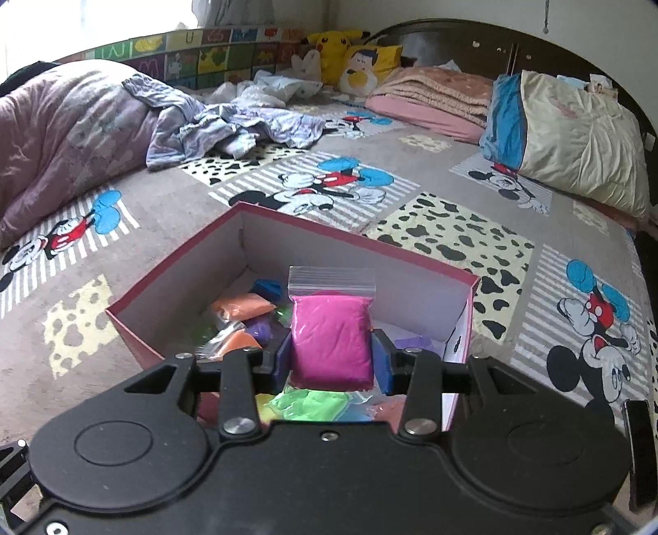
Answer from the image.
[INFO] the spot at (395, 381) observed depth: 8.8 centimetres
[INFO] the spot at (266, 120)–the spot at (395, 381) distance: 86.1 centimetres
[INFO] depth to the spot at (259, 119): 76.6 centimetres
[INFO] closer to viewer the spot at (401, 306) vs the spot at (128, 146): the spot at (401, 306)
